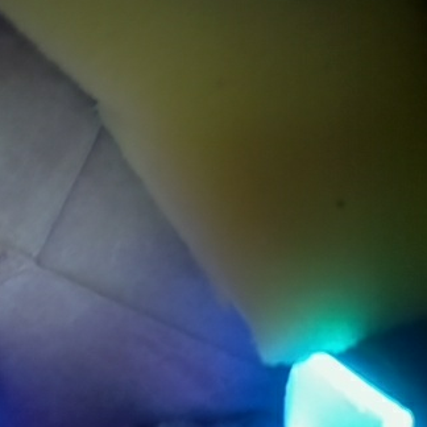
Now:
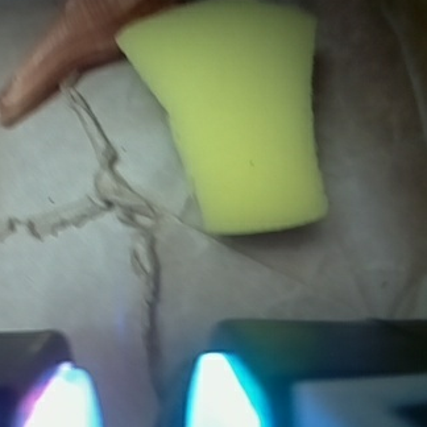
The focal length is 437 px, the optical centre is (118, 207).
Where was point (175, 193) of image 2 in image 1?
[30, 214]
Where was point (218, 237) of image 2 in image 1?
[108, 292]
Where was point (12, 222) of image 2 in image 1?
out of view
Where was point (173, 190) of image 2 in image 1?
[24, 207]
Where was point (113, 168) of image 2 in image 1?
out of view
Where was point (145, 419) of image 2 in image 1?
out of view
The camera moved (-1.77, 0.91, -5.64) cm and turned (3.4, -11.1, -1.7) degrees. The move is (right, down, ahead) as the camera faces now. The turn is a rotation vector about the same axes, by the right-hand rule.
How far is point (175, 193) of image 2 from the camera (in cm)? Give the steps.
Same point in image 1: (30, 214)
Lens distortion: small
Corrected for the turn = (30, 214) rotated by (-3.4, 11.1, 1.7) degrees = (115, 238)
Parallax in x = 115 − 175 = -60 px
Pixels from centre = 115 − 118 = -3 px
Depth = (focal length × move right − pixels from centre × move ahead) ÷ parallax = (437 × (-1.77) − (-3) × (-5.64)) ÷ (-60) = (-773.49 − 16.92) ÷ (-60) = -790.41 ÷ (-60) = 13.2 cm
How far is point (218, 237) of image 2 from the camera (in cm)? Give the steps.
Same point in image 1: (108, 292)
Lens distortion: small
Corrected for the turn = (108, 292) rotated by (-3.4, 11.1, 1.7) degrees = (191, 322)
Parallax in y = 322 − 237 = 85 px
Pixels from centre = 322 − 207 = 115 px
Depth = (focal length × move down − pixels from centre × move ahead) ÷ parallax = (437 × 0.91 − 115 × (-5.64)) ÷ 85 = (397.67 − (-648.6)) ÷ 85 = 1046.27 ÷ 85 = 12.3 cm
